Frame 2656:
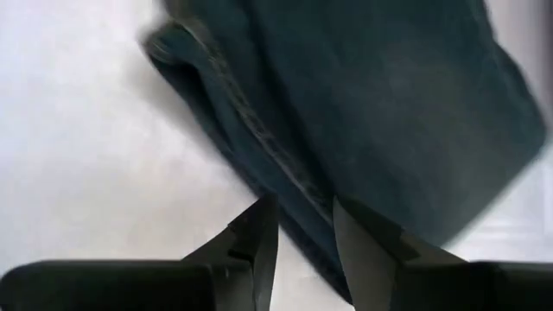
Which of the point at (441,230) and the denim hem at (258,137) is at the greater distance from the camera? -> point at (441,230)
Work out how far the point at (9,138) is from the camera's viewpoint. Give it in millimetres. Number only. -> 130
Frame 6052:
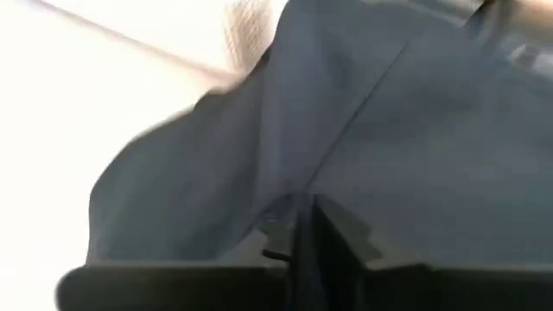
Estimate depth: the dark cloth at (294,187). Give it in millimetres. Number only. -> 133
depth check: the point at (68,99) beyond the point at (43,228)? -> Yes.
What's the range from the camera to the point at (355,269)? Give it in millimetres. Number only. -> 64
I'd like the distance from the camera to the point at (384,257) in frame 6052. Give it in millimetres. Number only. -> 58
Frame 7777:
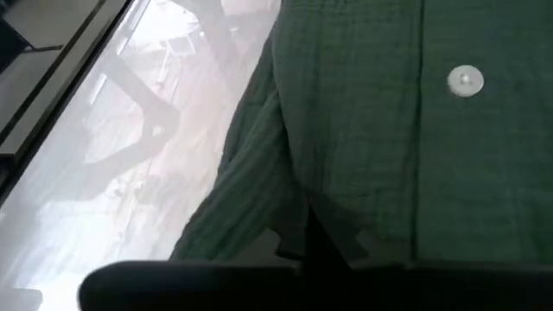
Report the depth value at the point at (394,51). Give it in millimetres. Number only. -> 126
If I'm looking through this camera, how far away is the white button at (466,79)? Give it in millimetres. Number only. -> 115
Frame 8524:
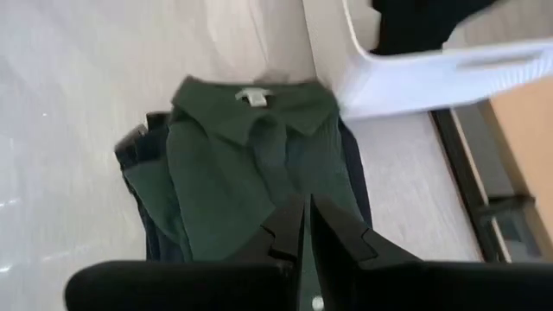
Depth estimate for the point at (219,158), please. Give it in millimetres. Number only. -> 291
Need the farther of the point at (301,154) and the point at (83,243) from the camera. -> point at (83,243)
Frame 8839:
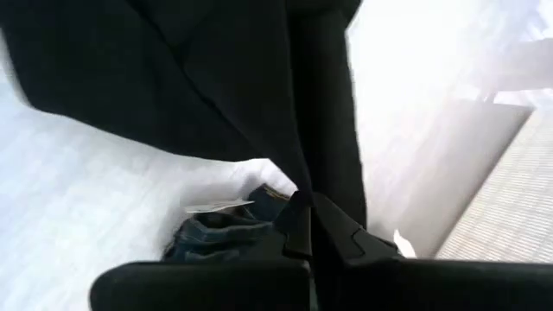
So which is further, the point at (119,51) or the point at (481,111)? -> point at (481,111)
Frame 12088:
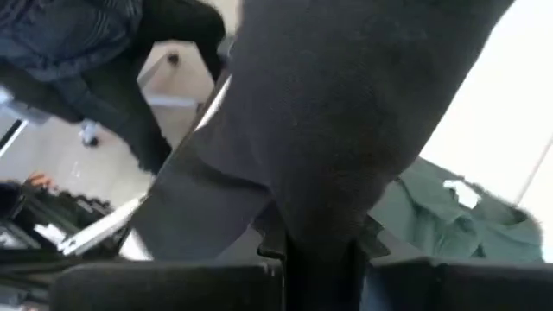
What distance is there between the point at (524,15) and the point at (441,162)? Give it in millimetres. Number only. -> 366
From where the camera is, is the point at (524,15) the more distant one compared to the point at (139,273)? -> Yes.
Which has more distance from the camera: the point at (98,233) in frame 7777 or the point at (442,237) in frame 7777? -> point at (98,233) in frame 7777
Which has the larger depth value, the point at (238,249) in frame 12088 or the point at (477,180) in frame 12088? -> point at (477,180) in frame 12088
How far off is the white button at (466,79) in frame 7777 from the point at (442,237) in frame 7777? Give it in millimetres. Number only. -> 67
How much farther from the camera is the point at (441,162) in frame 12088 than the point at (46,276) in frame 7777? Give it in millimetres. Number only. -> 348
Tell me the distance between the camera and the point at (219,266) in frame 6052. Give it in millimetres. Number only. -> 34
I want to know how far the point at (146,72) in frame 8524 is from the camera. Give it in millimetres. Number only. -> 414
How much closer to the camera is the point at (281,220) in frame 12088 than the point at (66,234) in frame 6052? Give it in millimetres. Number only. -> 106
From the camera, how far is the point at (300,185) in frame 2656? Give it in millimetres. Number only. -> 172
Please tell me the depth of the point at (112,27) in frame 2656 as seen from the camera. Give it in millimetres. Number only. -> 153
